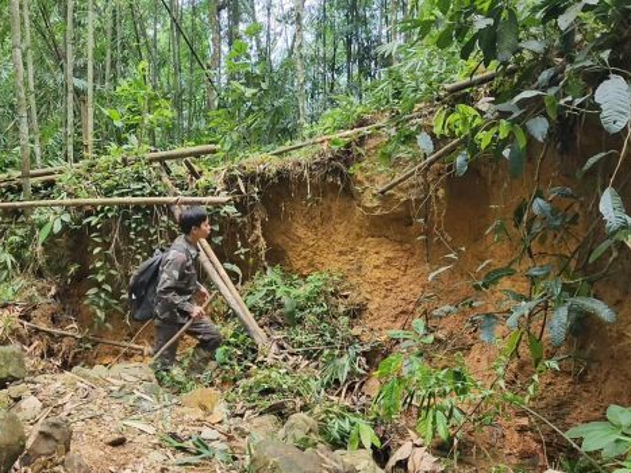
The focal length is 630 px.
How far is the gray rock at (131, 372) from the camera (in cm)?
460.2
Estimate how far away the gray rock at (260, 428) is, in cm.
402.3
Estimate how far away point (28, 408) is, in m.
3.81
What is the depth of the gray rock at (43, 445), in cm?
310.4
